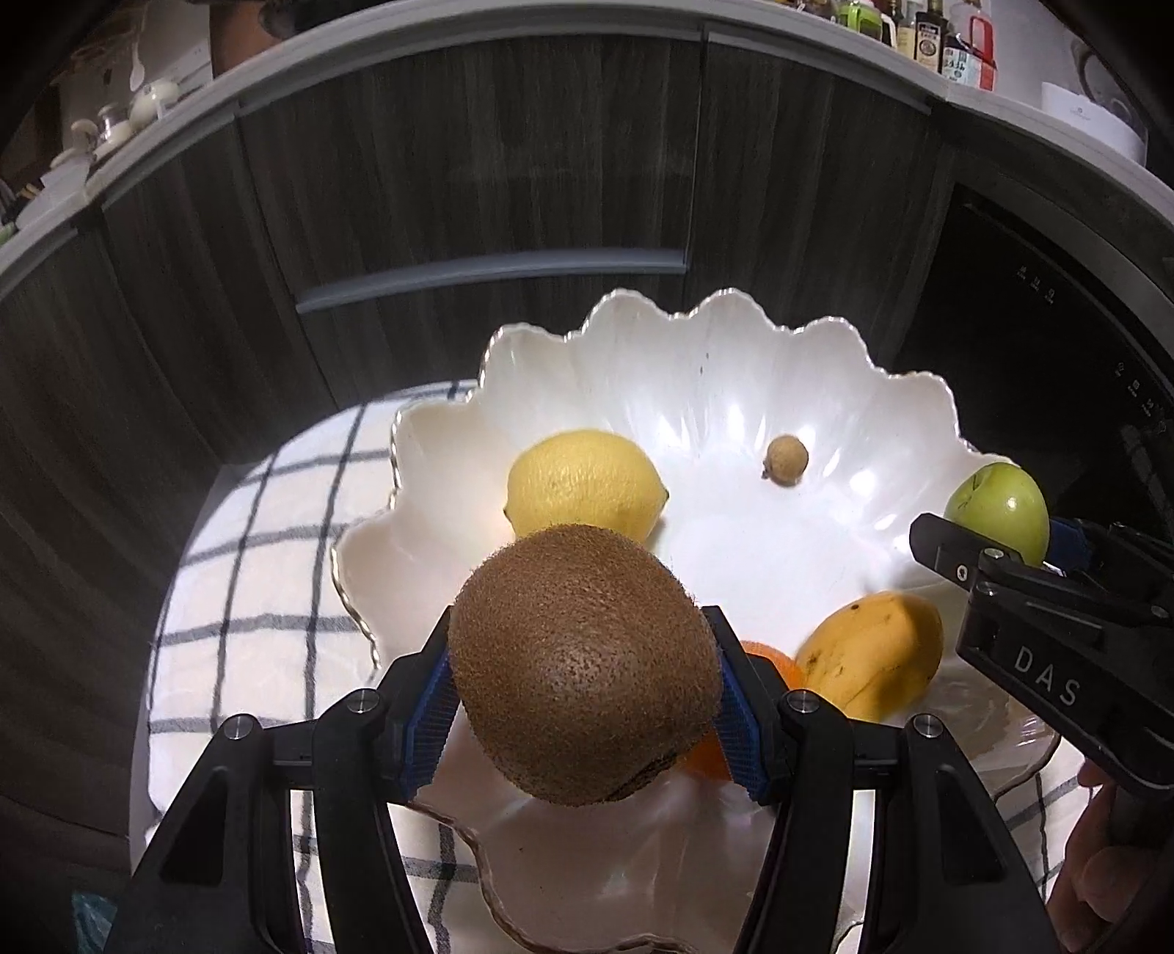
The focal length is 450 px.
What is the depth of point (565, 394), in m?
0.214
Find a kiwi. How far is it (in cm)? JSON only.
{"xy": [580, 654], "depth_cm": 7.3}
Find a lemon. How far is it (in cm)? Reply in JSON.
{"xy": [593, 478], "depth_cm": 15.9}
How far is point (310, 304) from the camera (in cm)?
55.1
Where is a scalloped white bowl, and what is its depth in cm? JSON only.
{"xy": [662, 866], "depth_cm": 12.0}
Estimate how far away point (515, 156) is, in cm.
43.0
